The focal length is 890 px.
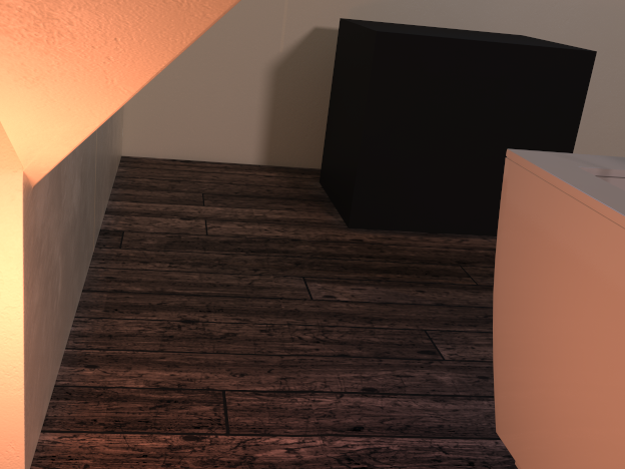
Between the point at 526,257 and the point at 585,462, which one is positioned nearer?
the point at 585,462

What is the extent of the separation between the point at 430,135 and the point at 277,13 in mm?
1269

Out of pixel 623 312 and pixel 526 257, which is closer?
pixel 623 312

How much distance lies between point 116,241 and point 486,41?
156cm

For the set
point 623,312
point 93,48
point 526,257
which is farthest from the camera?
point 526,257

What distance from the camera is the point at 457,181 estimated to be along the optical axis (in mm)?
3558

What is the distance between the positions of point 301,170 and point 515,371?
2.93 meters

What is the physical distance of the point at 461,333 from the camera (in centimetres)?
259

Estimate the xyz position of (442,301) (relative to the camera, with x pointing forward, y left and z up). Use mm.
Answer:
(2839, -415, -214)

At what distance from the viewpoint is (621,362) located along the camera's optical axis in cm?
129

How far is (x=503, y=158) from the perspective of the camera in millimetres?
3554

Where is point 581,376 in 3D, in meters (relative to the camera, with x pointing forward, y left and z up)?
(1.42, -0.43, -0.23)

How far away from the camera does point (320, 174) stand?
14.7ft

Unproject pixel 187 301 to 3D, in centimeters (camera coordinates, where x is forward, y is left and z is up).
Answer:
(261, 37, -20)

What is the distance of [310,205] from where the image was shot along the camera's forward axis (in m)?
3.85

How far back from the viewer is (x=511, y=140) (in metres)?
3.53

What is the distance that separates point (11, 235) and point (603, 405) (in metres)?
0.98

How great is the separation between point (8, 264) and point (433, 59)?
2255mm

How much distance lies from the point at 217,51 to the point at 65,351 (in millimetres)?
2463

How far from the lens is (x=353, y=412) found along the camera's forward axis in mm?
2045

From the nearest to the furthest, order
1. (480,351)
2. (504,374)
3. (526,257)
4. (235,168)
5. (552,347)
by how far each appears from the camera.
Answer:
(552,347), (526,257), (504,374), (480,351), (235,168)

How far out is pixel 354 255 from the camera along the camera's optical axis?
10.6 ft

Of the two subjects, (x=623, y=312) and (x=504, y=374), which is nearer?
(x=623, y=312)
